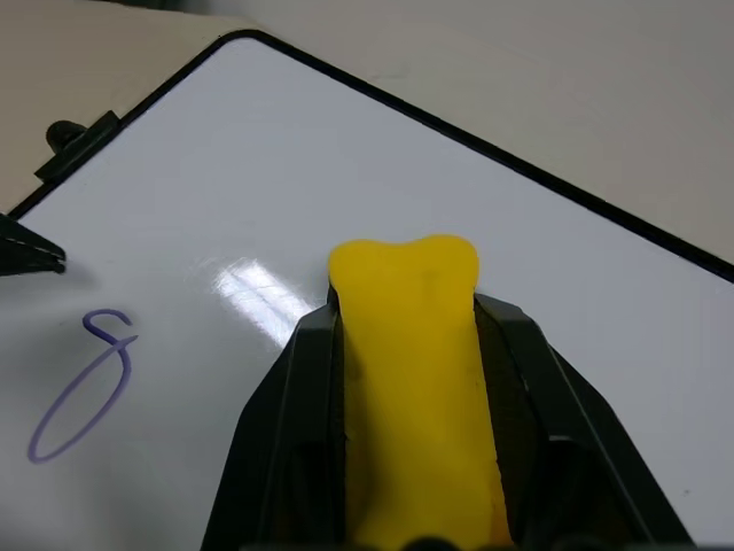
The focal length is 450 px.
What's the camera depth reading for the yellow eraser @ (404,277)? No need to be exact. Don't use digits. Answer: Four inches
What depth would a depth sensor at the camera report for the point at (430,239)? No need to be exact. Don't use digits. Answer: Four inches
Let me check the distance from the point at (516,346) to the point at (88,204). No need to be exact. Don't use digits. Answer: Five inches
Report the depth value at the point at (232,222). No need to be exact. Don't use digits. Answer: Five inches
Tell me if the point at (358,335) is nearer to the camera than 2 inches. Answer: No
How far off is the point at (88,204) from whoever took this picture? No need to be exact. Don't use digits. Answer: Six inches
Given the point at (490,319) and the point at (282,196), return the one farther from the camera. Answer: The point at (282,196)
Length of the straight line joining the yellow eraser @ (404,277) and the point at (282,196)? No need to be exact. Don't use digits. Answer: Two inches
